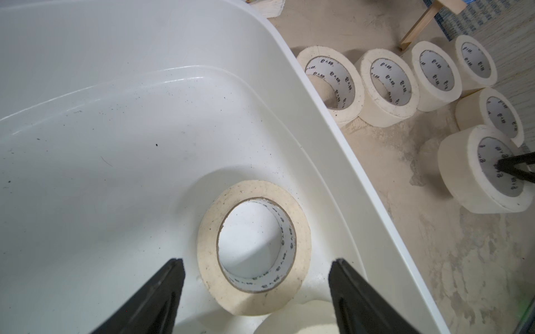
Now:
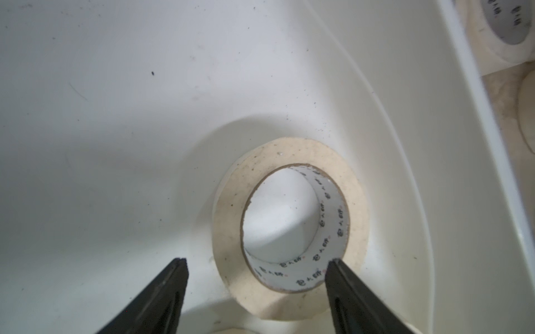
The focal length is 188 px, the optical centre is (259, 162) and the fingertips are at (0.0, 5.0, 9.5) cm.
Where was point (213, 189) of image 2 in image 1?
[199, 222]
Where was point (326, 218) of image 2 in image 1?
[284, 237]
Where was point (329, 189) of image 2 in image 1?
[281, 214]
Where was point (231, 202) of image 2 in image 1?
[210, 227]
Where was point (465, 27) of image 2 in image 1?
[364, 100]
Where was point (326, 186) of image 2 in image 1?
[279, 212]
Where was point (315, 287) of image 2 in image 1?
[274, 288]
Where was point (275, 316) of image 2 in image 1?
[245, 312]
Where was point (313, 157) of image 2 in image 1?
[265, 192]
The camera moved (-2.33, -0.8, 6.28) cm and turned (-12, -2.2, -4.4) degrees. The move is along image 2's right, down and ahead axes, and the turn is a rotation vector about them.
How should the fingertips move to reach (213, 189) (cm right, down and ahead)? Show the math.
Match in image 1: (199, 222)
Lens distortion: small, but non-square pixels can throw off triangulation
Estimated depth ≈ 14.2 cm
Right of the camera = (x − centre x) × depth / focal length = (213 − 259) × 14.2 / 188 = -3.5 cm
Down from the camera = (y − centre y) × depth / focal length = (189 − 162) × 14.2 / 188 = 2.0 cm
Offset = (right, down, depth) − fingertips = (-3.5, 2.0, 14.2) − (0.0, 5.0, 9.5) = (-3.5, -3.0, 4.7) cm
Between the fingers? no
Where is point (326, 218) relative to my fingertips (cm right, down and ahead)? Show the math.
Match in image 1: (284, 237)
Lens distortion: small
Corrected for the turn = (284, 237) rotated by (12, 2.2, 4.4) degrees = (286, 196)
Shift in x = 286 − 326 = -40 px
Pixels from centre = 286 − 259 = 27 px
Depth = (focal length × move right − pixels from centre × move ahead) / shift = (188 × (-2.33) − 27 × 6.28) / (-40) = (-438.04 − 169.56) / (-40) = -607.6 / (-40) = 15.2 cm
Right of the camera ≈ 5.4 cm
Down from the camera ≈ 4.3 cm
Offset = (right, down, depth) − fingertips = (5.4, 4.3, 15.2) − (0.0, 5.0, 9.5) = (5.4, -0.7, 5.7) cm
Between the fingers? no
